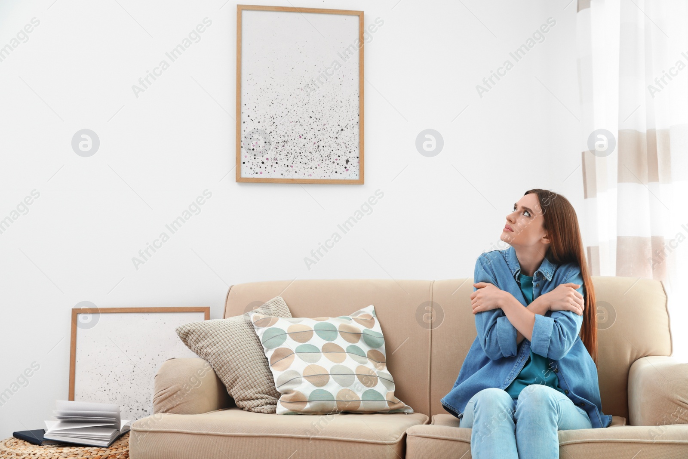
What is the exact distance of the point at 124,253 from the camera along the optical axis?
2.43m

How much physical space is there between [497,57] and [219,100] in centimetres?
138

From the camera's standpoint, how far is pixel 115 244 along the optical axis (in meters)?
2.43

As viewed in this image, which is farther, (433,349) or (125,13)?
(125,13)

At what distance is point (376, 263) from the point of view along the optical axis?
2514mm

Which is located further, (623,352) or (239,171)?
(239,171)

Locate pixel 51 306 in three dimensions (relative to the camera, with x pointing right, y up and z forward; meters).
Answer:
(-1.32, -0.35, 2.38)

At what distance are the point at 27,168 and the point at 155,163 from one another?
1.86ft

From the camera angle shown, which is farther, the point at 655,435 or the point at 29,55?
the point at 29,55

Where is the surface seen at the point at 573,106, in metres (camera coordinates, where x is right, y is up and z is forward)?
(1.11, 0.59, 2.56)

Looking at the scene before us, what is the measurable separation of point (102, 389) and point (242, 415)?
976 mm

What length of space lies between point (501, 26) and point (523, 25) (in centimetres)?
12

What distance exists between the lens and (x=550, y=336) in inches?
59.6

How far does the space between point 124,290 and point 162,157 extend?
636mm

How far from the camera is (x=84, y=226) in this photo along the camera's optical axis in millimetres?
2420

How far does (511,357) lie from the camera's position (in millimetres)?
1611

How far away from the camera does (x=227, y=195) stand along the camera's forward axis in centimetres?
248

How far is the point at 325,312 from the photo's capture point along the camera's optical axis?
6.84ft

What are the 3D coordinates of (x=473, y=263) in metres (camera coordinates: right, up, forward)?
(0.62, -0.16, 2.54)

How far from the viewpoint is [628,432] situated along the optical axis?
1323mm

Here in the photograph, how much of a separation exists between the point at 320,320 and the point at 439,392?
51 cm

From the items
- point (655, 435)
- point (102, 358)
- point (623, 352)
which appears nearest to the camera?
point (655, 435)

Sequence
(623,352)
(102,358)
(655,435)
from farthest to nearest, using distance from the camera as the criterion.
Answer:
1. (102,358)
2. (623,352)
3. (655,435)
